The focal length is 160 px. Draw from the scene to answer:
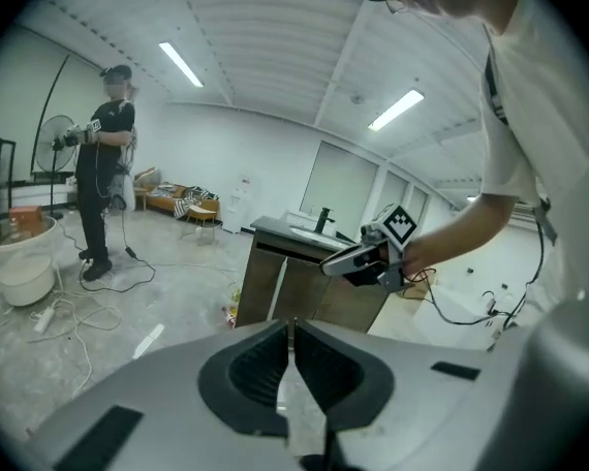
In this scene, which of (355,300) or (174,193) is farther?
(174,193)

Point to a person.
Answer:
[101,183]

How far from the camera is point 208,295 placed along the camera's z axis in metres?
1.156

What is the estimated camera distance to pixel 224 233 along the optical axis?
9.687ft

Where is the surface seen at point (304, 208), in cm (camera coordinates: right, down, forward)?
(23.1, -64.3, 361.8)

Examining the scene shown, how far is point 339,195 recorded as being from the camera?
3622 millimetres

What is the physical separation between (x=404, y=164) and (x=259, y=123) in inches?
143.92

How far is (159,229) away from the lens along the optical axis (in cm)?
201.8

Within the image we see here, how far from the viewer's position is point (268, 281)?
0.690 m

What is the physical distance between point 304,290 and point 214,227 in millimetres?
2974

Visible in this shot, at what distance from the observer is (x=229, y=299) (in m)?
1.222

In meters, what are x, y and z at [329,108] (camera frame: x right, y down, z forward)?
(0.673, -2.456, 2.526)

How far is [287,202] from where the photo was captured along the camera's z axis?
353.3 centimetres

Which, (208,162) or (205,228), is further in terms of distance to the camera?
(208,162)

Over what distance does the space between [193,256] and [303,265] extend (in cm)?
159.3

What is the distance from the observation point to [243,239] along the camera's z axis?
301.8cm

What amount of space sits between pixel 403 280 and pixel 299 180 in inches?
136.68
